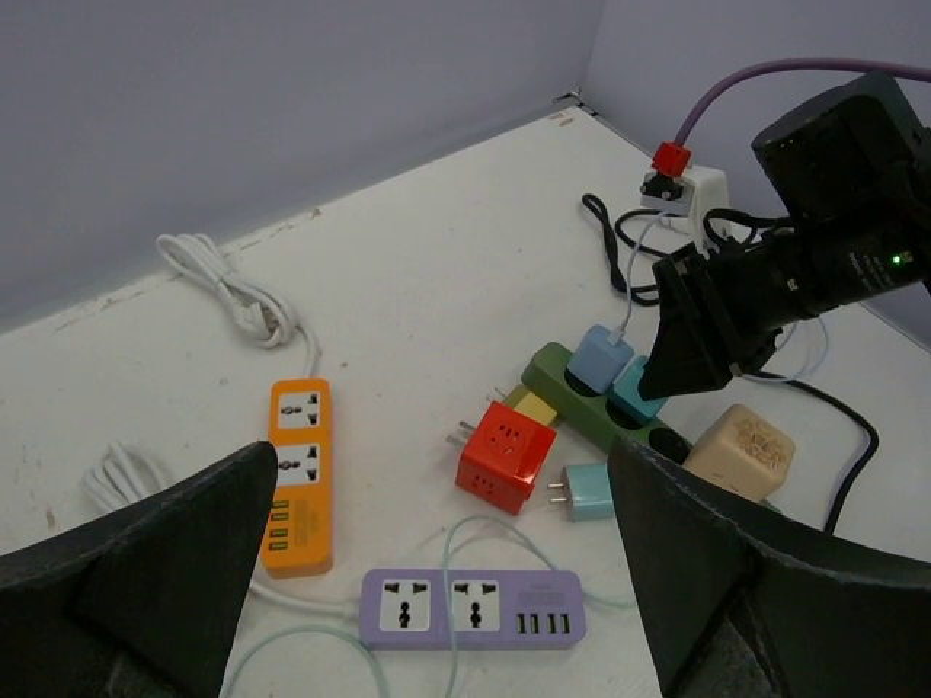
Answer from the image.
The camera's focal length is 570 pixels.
Prompt: Moving the orange power strip away from the photo's centre by pulling: which side is the puller on, left or right? Return JSON.
Response: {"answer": "left"}

Prompt: If a robot sorting these two by position mixed up its rule and ordered them left-to-right instead of right-to-left, which comes first, the beige cube adapter or the orange power strip? Return JSON.
Response: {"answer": "the orange power strip"}

Prompt: If each half of the frame held a separate inventory, which half's inventory, right or left, would contain the beige cube adapter? Return JSON.
Response: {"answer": "right"}

